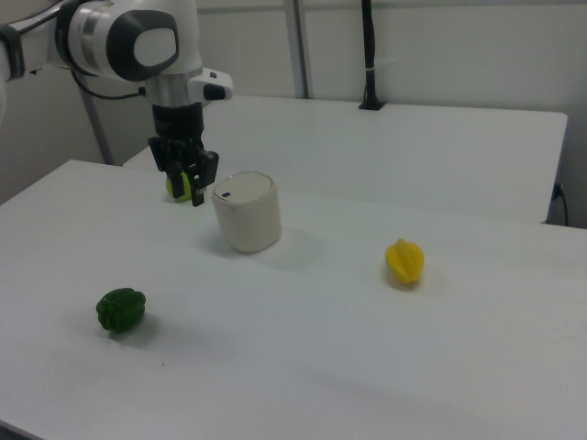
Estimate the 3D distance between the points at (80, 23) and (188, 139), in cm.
22.7
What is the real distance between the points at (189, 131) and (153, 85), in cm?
8.6
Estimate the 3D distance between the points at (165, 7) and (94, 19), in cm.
9.4
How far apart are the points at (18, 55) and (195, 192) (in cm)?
32.7
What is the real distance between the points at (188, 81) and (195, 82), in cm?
1.1
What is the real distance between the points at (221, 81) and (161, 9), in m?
0.13
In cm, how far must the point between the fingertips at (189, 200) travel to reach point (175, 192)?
2.7
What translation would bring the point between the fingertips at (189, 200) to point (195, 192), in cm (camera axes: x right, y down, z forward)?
1.7, -1.2, -3.3
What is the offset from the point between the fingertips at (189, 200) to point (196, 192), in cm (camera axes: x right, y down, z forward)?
1.8, -1.1, -3.4
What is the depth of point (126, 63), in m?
0.70
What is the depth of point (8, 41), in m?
0.68
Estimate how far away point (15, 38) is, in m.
0.68
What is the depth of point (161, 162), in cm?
92.8
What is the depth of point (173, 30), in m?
0.73
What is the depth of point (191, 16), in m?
0.77
